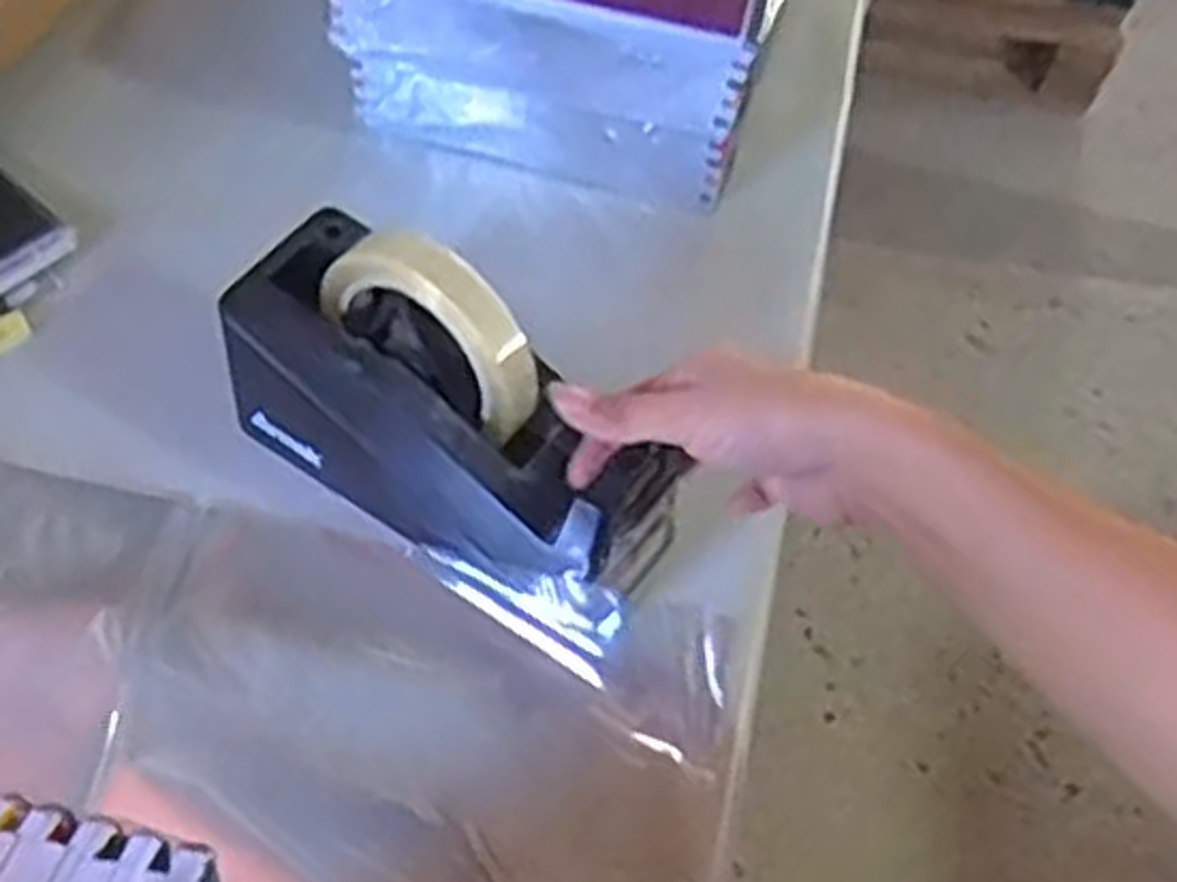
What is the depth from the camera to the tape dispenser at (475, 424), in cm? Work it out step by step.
Edges: (247, 271), (664, 550)
True size across the view ≈ 21.1 cm
Size in the image = √((664 − 247)² + (550 − 271)²) = 502 px
Focal length ≈ 1320 px
Depth = focal length × true size / size in the image = 1320 × 21.1 / 502 = 55.5 cm
